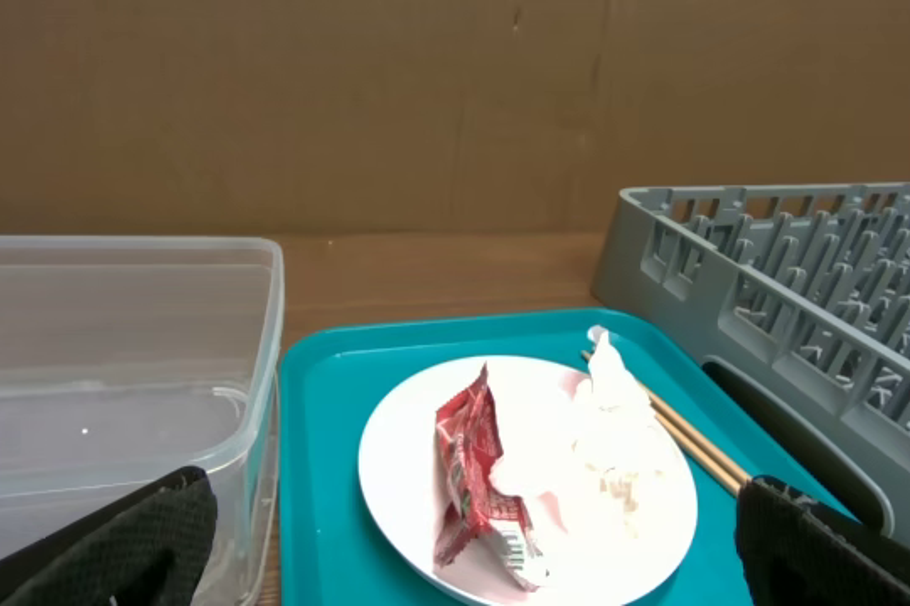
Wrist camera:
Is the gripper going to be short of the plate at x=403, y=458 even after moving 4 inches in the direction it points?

yes

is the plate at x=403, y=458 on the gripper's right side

no

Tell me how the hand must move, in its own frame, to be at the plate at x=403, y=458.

left: 1.7 inches, down: 5.7 inches, forward: 6.8 inches

